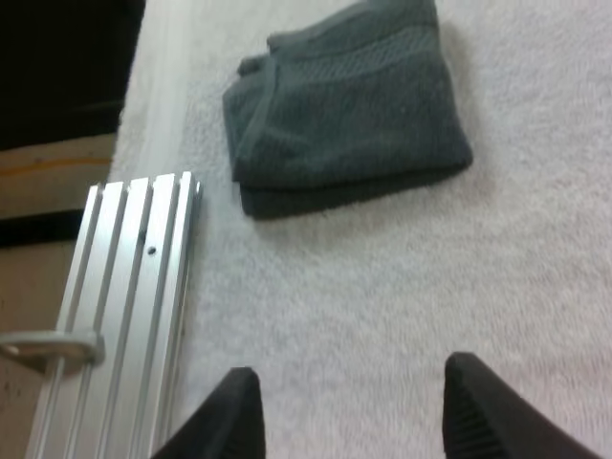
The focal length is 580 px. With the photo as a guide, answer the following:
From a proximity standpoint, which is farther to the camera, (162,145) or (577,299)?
(162,145)

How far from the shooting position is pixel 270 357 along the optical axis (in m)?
0.305

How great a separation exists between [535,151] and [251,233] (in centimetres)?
17.0

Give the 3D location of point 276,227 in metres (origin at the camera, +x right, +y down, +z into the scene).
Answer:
(-0.025, -0.008, 0.347)

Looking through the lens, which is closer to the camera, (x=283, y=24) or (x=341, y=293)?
(x=341, y=293)

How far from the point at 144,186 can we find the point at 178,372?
0.135 metres

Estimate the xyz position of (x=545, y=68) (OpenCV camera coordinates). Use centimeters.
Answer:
(13.9, -10.5, 36.0)

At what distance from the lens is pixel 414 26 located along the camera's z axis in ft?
1.202

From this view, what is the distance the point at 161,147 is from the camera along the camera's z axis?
40.8cm

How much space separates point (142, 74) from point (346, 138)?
0.201 metres

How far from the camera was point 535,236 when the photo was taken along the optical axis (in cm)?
30.4

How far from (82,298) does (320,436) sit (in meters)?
0.166

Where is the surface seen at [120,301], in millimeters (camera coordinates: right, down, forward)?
(-117, 36, 346)

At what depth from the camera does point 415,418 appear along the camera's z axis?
0.272m

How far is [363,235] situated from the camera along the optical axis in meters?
0.329

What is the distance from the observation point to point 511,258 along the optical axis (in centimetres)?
30.2

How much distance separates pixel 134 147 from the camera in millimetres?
414

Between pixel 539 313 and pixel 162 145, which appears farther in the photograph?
pixel 162 145

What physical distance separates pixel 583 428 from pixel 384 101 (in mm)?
202

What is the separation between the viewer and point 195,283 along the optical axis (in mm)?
341

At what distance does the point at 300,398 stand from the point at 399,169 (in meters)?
0.137
